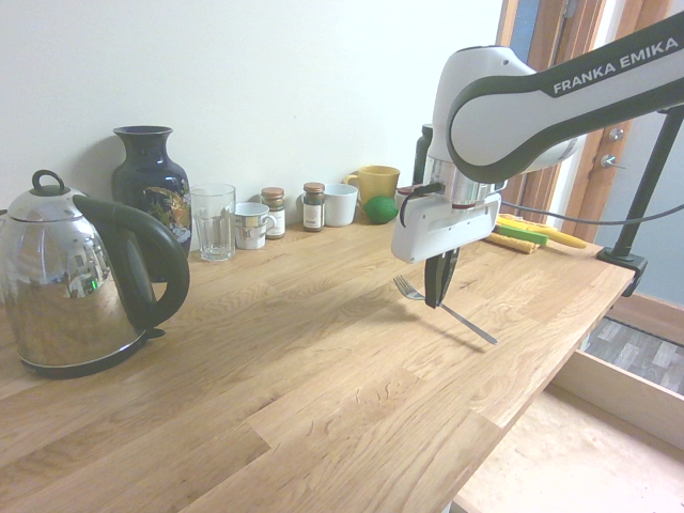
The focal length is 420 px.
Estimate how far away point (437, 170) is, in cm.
52.9
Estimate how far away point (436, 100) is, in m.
0.517
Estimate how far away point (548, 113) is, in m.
0.355
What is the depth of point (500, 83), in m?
0.376
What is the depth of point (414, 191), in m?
0.509
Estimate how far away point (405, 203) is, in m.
0.507
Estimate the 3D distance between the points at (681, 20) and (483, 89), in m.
0.142
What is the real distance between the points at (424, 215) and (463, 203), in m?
0.068
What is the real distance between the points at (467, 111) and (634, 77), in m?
0.129
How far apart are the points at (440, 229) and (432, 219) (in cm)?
2.4
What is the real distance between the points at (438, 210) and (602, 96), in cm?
22.6
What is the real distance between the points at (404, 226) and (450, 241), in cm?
9.0
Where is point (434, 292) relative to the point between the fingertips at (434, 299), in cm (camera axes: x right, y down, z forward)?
-0.4, -1.3, -2.0
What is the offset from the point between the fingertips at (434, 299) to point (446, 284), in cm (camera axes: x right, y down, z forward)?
1.4, -2.4, -1.6
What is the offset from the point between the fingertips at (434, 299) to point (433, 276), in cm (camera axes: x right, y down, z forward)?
-0.9, -3.8, -3.1
